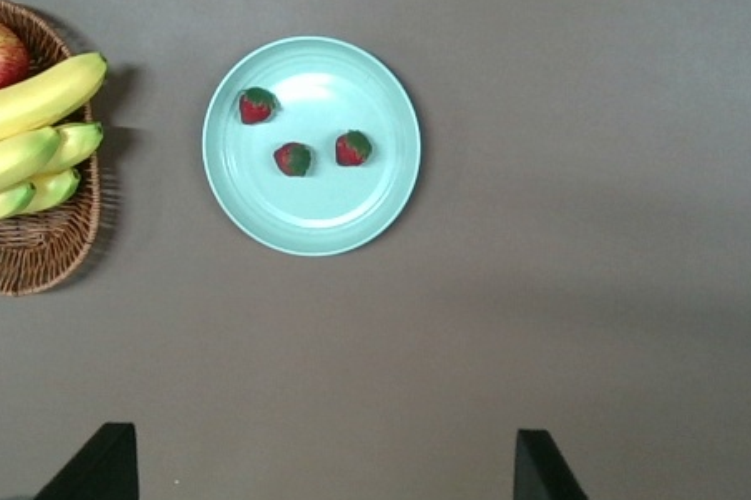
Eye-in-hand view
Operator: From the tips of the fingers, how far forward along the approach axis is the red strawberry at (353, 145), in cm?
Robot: 41.4 cm.
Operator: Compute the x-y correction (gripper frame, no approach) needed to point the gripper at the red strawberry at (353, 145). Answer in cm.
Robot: Left 0.3 cm / up 9.5 cm.
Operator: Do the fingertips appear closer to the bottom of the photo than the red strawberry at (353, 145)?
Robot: Yes.
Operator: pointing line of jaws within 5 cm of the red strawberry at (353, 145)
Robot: No.
